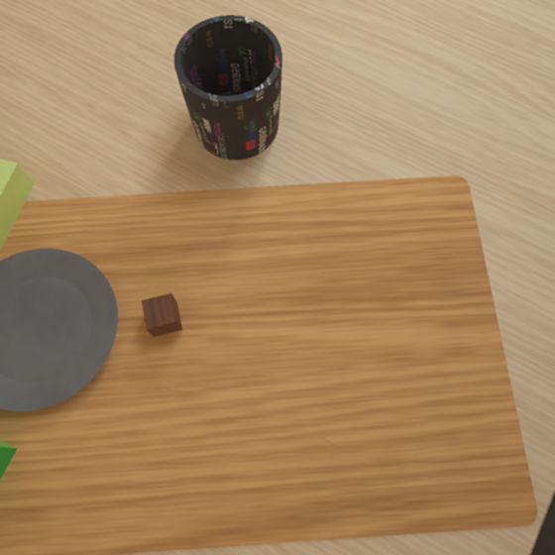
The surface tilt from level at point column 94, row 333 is 16°.
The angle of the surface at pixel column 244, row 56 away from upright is 2°.
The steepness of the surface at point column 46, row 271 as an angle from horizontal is 17°.
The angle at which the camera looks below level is 70°.
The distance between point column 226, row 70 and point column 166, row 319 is 233 millimetres.
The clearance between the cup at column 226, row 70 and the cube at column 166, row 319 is 138 millimetres.
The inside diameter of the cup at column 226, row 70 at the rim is 75 millimetres.
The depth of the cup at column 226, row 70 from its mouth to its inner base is 81 millimetres.
